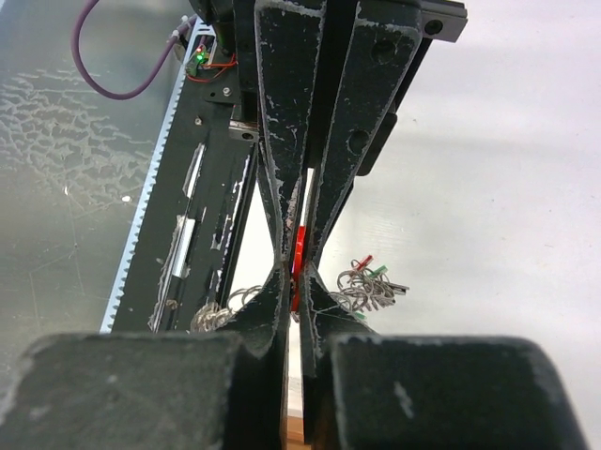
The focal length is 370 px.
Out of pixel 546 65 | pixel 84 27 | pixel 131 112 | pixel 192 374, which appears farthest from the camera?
pixel 84 27

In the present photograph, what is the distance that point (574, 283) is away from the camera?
365 millimetres

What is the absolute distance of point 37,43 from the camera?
0.545 m

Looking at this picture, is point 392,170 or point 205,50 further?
point 205,50

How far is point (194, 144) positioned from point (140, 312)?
8.35 inches

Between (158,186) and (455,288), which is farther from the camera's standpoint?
(158,186)

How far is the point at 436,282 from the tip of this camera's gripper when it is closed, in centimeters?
27.7

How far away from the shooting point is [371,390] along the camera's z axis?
3.1 cm

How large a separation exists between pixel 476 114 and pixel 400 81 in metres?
0.360

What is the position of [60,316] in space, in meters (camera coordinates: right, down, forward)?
(-0.280, 0.106, 0.424)

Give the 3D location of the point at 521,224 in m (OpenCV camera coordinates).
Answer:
(0.235, -0.002, 0.387)

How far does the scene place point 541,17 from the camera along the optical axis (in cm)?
44.8

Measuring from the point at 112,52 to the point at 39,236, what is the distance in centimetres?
27.8

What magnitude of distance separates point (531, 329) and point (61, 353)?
42.1 cm

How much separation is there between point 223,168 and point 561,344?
406 millimetres

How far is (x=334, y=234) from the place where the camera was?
41.0cm

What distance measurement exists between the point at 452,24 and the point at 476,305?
318 millimetres

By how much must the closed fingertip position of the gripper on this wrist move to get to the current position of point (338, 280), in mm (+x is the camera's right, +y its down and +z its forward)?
(42, 41, 242)

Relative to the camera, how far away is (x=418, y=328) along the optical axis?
373 millimetres

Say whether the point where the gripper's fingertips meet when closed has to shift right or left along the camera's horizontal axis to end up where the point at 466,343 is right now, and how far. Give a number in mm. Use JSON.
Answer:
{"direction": "right", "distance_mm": 17}

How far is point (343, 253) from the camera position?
40.3 centimetres

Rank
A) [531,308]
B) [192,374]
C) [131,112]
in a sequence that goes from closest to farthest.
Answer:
[192,374] < [531,308] < [131,112]

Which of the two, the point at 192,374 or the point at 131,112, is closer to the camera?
the point at 192,374

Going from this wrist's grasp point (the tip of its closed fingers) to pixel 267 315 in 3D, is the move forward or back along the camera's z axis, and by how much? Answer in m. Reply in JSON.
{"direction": "back", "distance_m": 0.061}

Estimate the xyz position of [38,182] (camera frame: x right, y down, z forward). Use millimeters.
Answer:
(-346, -58, 478)

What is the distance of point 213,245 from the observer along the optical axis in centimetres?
42.5

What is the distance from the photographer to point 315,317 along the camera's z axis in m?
0.087
